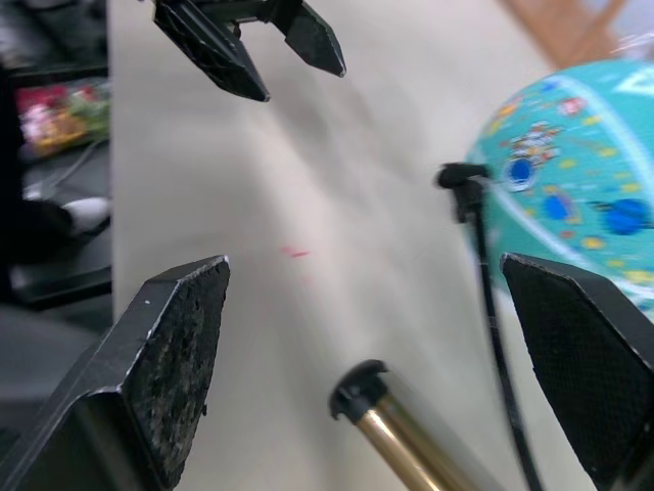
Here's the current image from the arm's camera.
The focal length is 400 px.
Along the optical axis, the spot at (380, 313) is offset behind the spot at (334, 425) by 1.9 inches.
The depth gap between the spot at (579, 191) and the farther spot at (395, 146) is 7.5 inches.
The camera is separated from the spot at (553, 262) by 3.5 inches.
